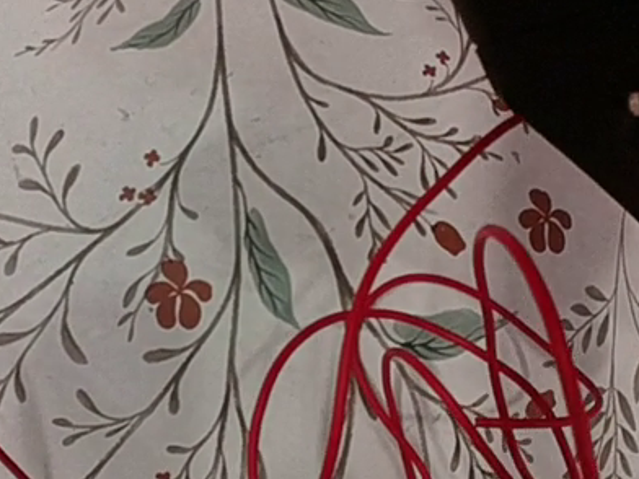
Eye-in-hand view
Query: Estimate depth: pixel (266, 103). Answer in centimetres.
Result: It's roughly 13.6 centimetres from the lens.
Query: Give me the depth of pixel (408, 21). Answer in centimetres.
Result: Maybe 14.8 centimetres.
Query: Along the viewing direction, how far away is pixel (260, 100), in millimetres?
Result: It's about 136 millimetres away.
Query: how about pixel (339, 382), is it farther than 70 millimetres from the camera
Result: yes
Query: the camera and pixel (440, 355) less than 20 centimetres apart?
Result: yes
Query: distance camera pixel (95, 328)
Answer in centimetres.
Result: It's roughly 11.9 centimetres from the lens.
